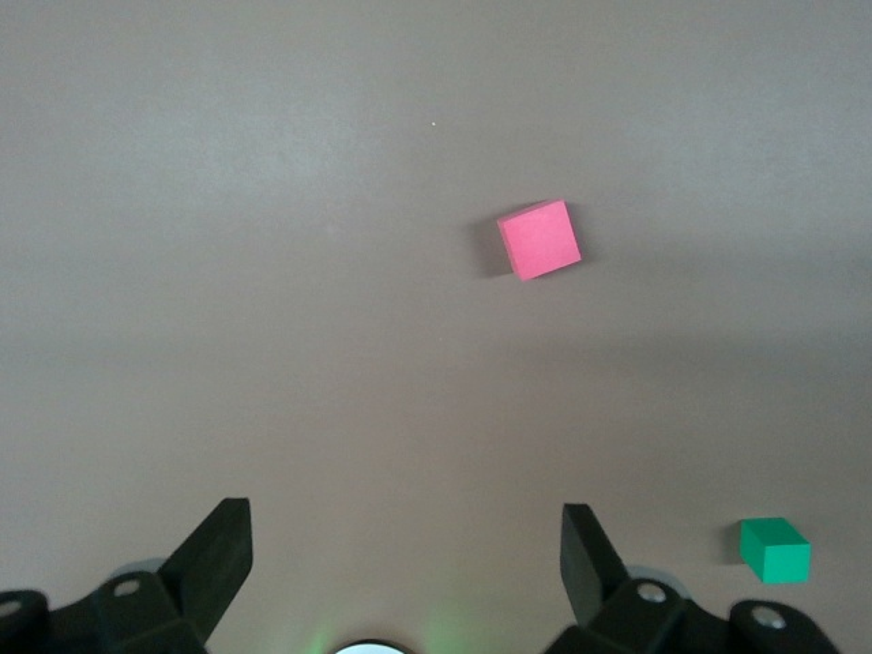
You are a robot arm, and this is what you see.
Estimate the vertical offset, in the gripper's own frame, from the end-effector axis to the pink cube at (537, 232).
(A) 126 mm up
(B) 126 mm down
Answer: (A)
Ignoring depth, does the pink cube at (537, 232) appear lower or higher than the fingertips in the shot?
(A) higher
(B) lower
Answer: (A)
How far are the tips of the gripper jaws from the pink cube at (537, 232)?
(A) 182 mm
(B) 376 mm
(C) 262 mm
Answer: (B)
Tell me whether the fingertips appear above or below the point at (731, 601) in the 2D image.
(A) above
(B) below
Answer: (A)
